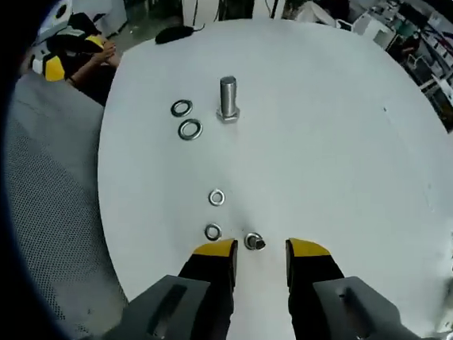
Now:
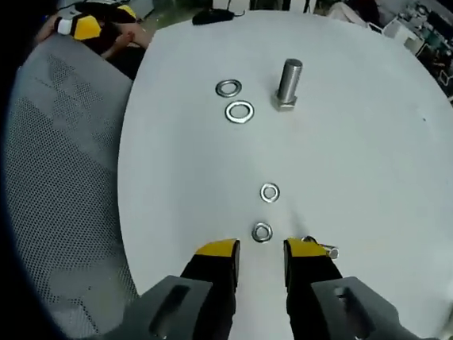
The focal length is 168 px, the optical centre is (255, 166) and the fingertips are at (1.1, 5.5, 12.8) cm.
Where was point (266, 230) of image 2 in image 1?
[217, 229]
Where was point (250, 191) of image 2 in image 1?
[201, 198]
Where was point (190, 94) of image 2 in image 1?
[150, 116]
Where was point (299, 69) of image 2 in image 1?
[234, 85]
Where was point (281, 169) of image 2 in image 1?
[231, 175]
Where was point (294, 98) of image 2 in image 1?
[237, 110]
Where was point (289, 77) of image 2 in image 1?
[227, 93]
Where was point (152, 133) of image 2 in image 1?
[122, 155]
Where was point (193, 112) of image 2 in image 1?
[153, 133]
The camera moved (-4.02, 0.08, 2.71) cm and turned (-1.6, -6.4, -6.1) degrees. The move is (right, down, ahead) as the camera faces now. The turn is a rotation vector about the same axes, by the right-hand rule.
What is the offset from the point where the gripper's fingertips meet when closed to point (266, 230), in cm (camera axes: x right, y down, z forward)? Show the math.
Same point in image 1: (217, 229)
Lens distortion: too large to triangulate
Depth by eye ~ 15.3 cm
Right of the camera ~ 1.1 cm
Down from the camera ~ 6.1 cm
From the fingertips = (right, down, depth) - fingertips = (1.1, 6.1, 15.3) - (1.1, 5.5, 12.8) = (0.0, 0.6, 2.5) cm
Is that point where the fingertips would close? no
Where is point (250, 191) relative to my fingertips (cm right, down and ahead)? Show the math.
Same point in image 1: (201, 198)
Lens distortion: too large to triangulate
Depth by eye ~ 16.5 cm
Right of the camera = (x - centre x) * depth / focal length = (250 - 255) * 16.5 / 168 = -0.5 cm
Down from the camera = (y - centre y) * depth / focal length = (191 - 166) * 16.5 / 168 = 2.5 cm
From the fingertips = (right, down, depth) - fingertips = (-0.5, 2.5, 16.5) - (1.1, 5.5, 12.8) = (-1.6, -3.0, 3.7) cm
Is that point where the fingertips would close? no
